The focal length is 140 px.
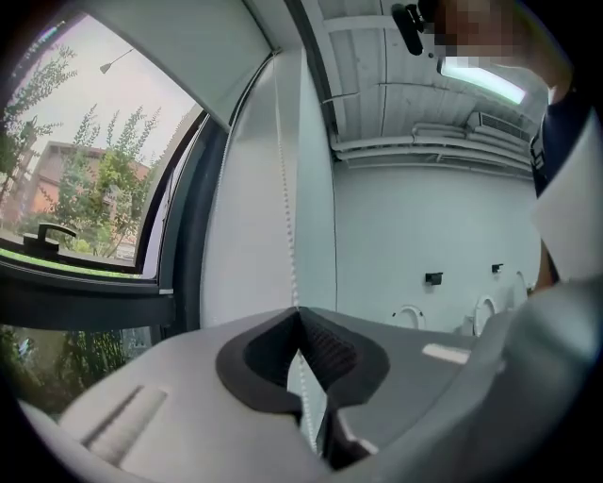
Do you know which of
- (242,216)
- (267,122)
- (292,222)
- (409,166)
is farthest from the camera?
(409,166)

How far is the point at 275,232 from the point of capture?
23.6 cm

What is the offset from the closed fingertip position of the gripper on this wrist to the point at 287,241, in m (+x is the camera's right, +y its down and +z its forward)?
(-0.024, -0.050, 0.114)

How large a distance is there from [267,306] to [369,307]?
63.28 inches

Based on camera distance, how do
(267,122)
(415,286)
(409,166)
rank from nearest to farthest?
(267,122), (415,286), (409,166)

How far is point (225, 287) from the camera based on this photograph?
0.831 ft

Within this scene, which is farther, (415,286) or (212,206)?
(415,286)

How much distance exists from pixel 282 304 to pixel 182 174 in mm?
361

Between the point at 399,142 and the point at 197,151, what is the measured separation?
6.584 feet

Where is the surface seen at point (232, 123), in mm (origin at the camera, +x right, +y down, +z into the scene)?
(-214, -380, 362)

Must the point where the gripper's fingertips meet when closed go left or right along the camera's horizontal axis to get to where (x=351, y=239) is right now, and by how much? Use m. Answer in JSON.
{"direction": "right", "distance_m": 0.643}

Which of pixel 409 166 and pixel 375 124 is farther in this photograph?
pixel 409 166

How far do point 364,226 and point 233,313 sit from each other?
1.724 metres

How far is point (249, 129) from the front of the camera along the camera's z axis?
34.2 centimetres

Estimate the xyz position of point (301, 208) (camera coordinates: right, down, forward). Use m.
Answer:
(0.005, -0.055, 0.246)

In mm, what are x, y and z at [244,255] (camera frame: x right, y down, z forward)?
(-98, 29, 251)

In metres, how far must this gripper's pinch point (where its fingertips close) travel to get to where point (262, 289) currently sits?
0.135

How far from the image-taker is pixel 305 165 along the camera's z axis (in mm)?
297

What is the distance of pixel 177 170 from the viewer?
333 mm

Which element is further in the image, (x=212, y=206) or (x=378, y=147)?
(x=378, y=147)

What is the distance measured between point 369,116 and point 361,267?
184.2 centimetres

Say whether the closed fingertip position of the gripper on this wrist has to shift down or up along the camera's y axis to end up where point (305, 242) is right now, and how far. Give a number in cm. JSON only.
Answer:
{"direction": "up", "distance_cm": 4.7}

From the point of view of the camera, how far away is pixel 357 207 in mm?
1732

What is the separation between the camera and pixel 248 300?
22.9 centimetres

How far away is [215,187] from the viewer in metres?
0.326

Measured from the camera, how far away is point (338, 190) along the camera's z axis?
185.7 cm

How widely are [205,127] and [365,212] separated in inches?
70.01
